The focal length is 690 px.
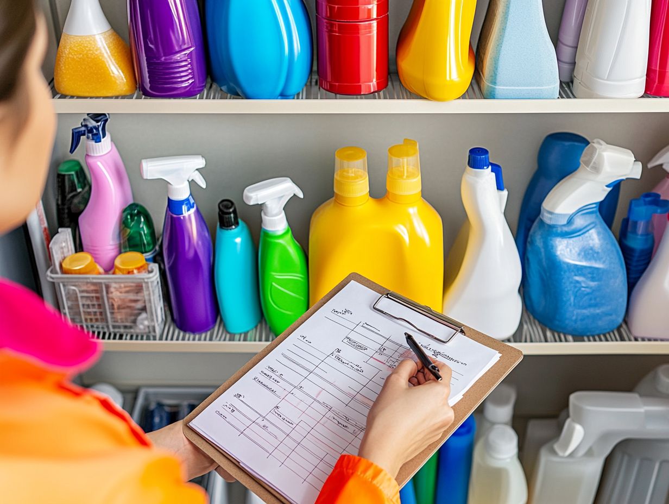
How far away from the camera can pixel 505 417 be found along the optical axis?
123 centimetres

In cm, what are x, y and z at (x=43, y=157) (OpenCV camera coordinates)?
(-11, -4, 26)

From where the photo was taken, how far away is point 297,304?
1.07 meters

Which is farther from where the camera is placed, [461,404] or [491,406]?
[491,406]

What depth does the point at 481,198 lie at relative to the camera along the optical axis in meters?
0.97

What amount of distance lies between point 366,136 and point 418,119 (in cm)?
8

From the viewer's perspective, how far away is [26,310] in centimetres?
28

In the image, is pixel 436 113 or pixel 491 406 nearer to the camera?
pixel 436 113

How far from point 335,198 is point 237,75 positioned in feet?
0.77

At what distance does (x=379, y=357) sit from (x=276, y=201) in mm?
329

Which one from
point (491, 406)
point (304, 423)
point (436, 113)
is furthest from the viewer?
point (491, 406)

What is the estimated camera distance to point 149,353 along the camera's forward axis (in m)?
1.34

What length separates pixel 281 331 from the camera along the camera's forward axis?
1084mm

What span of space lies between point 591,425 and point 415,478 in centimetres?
32

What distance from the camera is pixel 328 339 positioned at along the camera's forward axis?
0.79 metres

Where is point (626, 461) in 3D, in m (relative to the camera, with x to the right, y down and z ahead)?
(0.53, 0.38, 1.24)

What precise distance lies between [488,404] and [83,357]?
1.05 metres

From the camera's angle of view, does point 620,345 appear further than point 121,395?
No

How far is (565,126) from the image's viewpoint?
1.05 meters

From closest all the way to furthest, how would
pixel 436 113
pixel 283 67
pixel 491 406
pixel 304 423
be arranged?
pixel 304 423, pixel 283 67, pixel 436 113, pixel 491 406

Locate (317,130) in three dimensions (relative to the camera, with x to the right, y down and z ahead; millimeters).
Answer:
(-26, -187, 1060)

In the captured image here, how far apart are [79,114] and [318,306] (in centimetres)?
51

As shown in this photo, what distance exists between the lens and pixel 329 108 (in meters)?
0.87
